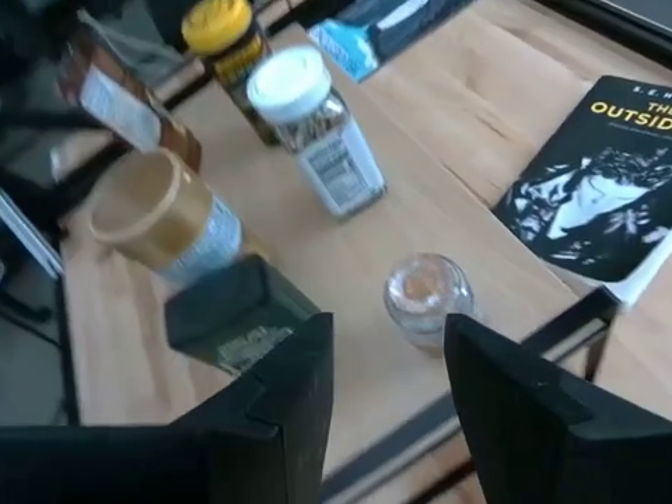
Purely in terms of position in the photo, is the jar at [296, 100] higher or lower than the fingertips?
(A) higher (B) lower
(A)
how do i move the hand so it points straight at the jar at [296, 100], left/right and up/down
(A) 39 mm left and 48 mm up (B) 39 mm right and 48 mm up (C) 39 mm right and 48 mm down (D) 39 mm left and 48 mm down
(A)
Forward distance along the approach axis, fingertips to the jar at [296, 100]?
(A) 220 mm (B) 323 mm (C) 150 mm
(C)
